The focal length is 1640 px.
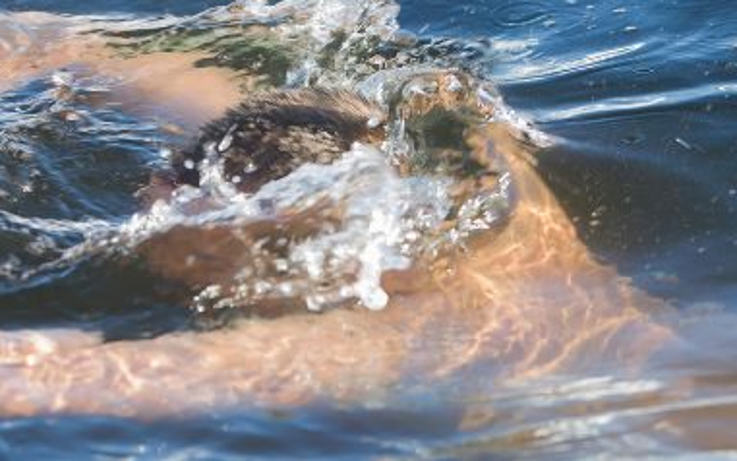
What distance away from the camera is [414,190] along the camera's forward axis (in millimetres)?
3071

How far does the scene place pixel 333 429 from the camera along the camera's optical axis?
250cm

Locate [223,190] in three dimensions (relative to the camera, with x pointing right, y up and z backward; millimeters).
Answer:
(-265, 72, -2997)

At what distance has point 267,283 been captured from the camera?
2.90 metres

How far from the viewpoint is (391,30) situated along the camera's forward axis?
13.5 ft

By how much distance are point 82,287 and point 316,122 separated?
0.56 meters

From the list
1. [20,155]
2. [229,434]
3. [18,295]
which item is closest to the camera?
[229,434]

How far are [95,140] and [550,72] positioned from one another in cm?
109

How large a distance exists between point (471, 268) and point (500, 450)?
0.56 m

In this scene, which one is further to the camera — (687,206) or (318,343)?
(687,206)

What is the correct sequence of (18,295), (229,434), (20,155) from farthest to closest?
1. (20,155)
2. (18,295)
3. (229,434)

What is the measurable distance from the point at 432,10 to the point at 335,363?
1859 mm

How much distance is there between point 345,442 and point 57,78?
1.75 meters

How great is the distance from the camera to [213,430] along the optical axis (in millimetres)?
2475

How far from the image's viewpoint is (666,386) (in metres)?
2.65

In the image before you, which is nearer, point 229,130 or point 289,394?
point 289,394

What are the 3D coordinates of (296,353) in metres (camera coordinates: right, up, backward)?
(-0.12, -0.20, -2.68)

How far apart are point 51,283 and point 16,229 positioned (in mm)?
233

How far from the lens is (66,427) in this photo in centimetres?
245

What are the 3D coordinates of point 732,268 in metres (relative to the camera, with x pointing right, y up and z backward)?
(0.65, -0.07, -3.04)

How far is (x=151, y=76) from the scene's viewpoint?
3889 millimetres

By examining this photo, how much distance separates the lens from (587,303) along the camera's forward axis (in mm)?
2876

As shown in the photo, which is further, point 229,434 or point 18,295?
point 18,295
